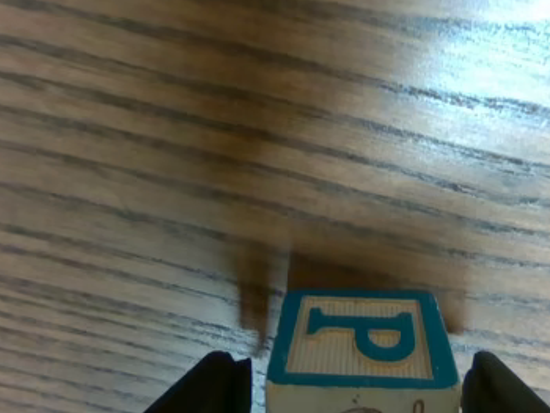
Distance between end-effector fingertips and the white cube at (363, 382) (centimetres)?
1.8 centimetres
